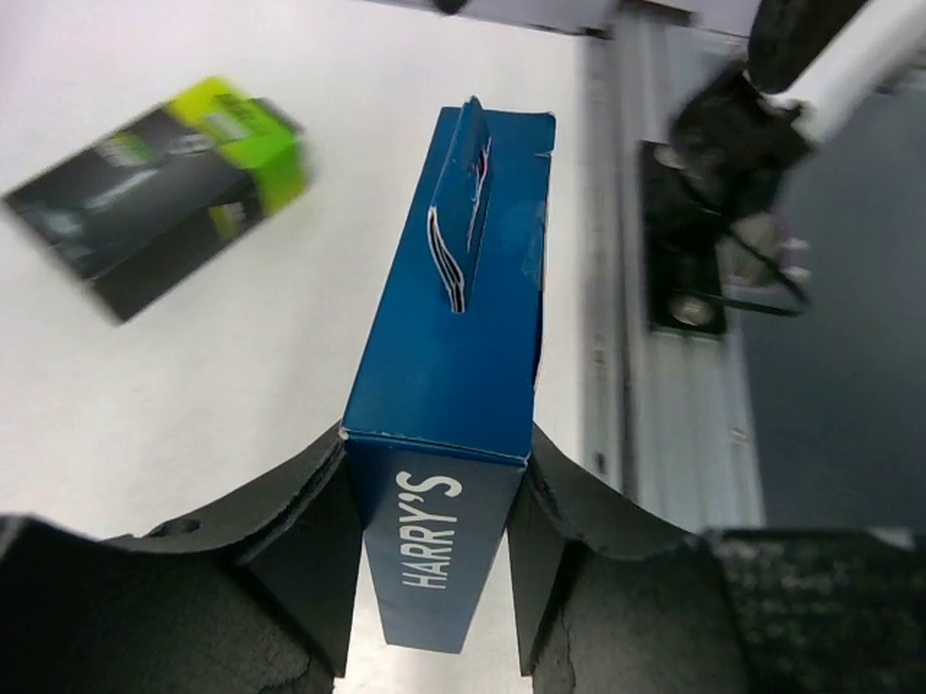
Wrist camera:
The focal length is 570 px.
1. Hey, how wide's the black-and-lime box located at (x=139, y=208) in centimetres?
11 cm, roughly.
